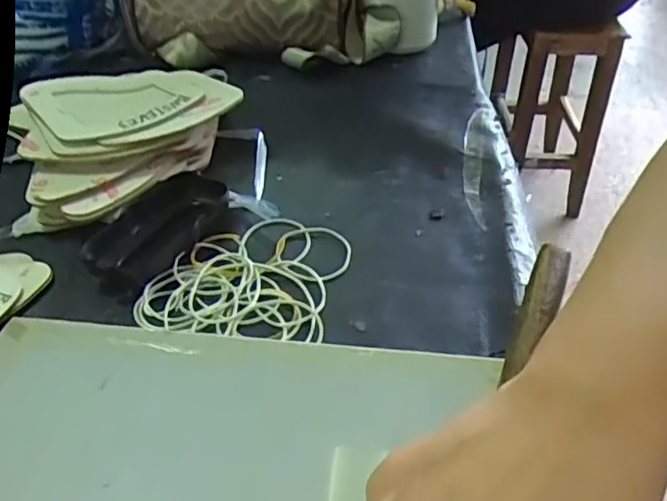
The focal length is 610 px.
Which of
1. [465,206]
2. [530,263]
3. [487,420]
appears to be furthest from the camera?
[465,206]

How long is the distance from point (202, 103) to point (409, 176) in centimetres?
17.6

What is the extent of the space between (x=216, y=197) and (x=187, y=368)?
0.553 feet

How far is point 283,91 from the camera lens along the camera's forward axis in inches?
23.67

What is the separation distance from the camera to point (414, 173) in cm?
49.4

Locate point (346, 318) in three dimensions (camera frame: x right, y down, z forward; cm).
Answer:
(0.8, 4.2, 37.5)

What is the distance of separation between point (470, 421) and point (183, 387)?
16.4cm

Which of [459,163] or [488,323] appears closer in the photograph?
[488,323]

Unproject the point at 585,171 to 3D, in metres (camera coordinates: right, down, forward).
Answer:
(0.675, -0.211, 1.636)

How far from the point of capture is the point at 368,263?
413 mm

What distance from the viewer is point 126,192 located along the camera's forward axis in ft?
1.458

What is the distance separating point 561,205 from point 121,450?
1581 millimetres

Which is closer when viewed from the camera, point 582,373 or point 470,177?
point 582,373

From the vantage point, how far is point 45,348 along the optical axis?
338 millimetres

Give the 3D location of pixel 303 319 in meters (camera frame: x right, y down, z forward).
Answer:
(-0.018, 0.042, 0.374)

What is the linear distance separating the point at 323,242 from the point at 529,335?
20.3 cm

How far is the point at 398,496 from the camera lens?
0.187 metres

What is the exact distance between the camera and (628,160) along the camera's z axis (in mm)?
1826

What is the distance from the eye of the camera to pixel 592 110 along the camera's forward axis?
1.535 metres

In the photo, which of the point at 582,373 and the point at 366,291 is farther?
the point at 366,291

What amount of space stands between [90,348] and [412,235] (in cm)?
22.5

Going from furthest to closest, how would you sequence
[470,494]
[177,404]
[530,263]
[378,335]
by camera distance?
1. [530,263]
2. [378,335]
3. [177,404]
4. [470,494]

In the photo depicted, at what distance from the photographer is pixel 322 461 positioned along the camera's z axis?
0.272 metres
